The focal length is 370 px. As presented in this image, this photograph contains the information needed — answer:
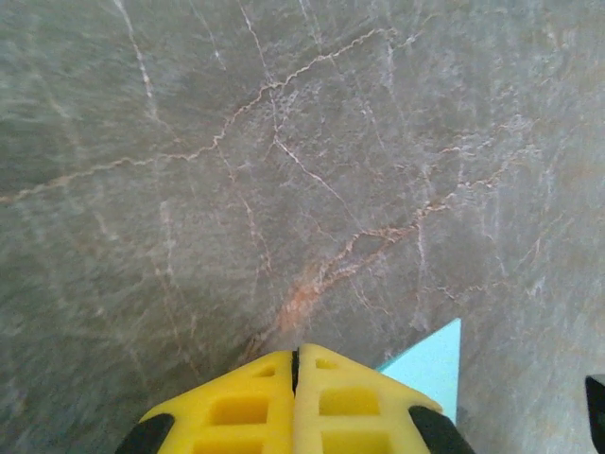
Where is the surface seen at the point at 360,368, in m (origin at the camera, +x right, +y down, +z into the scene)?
(0.013, 0.029, 0.077)

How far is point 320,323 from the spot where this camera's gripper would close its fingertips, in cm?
1.8

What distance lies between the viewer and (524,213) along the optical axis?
21.0cm

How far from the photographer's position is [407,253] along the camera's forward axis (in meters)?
0.136

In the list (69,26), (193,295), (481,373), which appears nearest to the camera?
(69,26)

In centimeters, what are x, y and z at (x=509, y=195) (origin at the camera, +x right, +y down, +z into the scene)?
(11.0, -1.7, 19.3)

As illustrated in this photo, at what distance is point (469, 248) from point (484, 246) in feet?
0.053

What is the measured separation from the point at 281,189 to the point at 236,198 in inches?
0.52

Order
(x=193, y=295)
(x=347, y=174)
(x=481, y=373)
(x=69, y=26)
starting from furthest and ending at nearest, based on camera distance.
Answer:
(x=481, y=373)
(x=347, y=174)
(x=193, y=295)
(x=69, y=26)

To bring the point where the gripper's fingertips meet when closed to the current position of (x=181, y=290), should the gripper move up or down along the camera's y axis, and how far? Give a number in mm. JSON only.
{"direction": "up", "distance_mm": 21}

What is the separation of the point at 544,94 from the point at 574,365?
0.849ft

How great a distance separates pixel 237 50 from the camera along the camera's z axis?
0.083 m

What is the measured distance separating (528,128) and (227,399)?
0.688ft

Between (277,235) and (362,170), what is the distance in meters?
0.037

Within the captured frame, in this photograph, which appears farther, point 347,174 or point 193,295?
point 347,174

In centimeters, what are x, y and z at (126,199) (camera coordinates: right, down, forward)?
(-3.3, -0.6, 7.1)

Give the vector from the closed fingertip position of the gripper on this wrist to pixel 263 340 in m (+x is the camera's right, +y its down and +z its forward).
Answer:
(-0.010, -0.006, 0.003)

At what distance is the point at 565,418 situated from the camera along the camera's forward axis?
332mm

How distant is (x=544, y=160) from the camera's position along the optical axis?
0.222 meters

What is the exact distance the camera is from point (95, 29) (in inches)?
2.54

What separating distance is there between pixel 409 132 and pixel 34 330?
11.8cm

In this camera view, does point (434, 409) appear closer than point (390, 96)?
Yes

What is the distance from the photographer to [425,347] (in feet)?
0.498

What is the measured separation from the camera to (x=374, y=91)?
114mm

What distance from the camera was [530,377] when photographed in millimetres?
251

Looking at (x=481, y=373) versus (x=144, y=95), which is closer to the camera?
(x=144, y=95)

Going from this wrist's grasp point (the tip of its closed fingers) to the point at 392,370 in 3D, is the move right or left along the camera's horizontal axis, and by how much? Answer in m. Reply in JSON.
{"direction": "right", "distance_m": 0.034}
